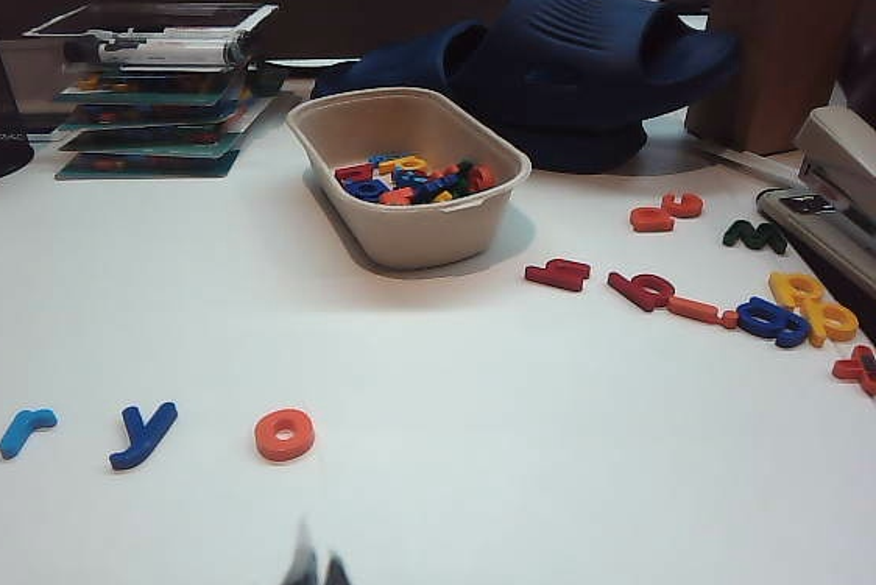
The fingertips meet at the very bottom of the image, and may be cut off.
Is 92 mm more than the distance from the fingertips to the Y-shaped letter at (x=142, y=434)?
no
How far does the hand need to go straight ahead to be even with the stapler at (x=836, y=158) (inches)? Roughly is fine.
12 in along the approach axis.
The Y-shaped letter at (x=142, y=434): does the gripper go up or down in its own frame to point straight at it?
You'd move down.
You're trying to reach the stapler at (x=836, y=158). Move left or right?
Right, no doubt.
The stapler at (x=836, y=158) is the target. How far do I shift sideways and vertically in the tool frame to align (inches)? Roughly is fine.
Shift 10 in to the right and 2 in down.
